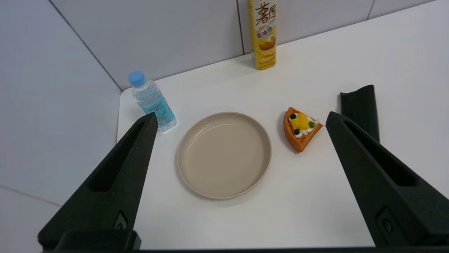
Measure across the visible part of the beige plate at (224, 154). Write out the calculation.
True span ~ 20.8 cm
Opposite edges: (189, 129), (258, 181)
Span in pixels = sqrt((258 - 189)**2 + (181 - 129)**2) = 86 px
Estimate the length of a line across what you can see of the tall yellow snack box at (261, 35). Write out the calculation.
True span ~ 6.5 cm
Opposite edges: (250, 35), (276, 35)
Span in pixels = 276 - 250 = 26 px
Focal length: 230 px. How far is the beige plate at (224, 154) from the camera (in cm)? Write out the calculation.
Depth = focal length * true span / span in pixels = 230 * 20.8 / 86 = 55.6 cm
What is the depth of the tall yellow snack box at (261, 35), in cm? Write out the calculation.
Depth = focal length * true span / span in pixels = 230 * 6.5 / 26 = 57.5 cm
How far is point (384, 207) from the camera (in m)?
0.077
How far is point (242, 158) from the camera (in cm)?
51.6
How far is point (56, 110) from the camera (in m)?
0.431
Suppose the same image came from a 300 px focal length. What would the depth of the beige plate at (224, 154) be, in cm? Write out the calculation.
Depth = focal length * true span / span in pixels = 300 * 20.8 / 86 = 72.6 cm
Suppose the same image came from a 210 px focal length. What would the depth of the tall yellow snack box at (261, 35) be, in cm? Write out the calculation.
Depth = focal length * true span / span in pixels = 210 * 6.5 / 26 = 52.5 cm
